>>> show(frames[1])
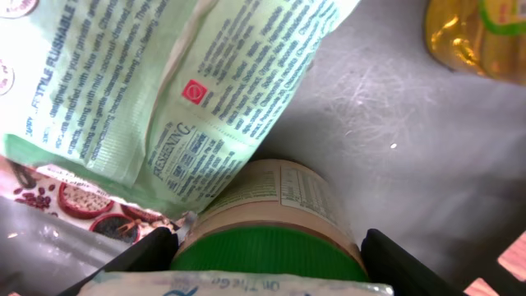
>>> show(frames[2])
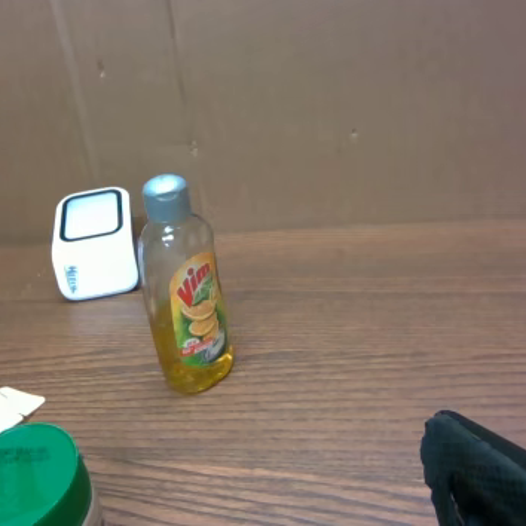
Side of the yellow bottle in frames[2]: left.
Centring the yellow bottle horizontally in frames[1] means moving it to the left.
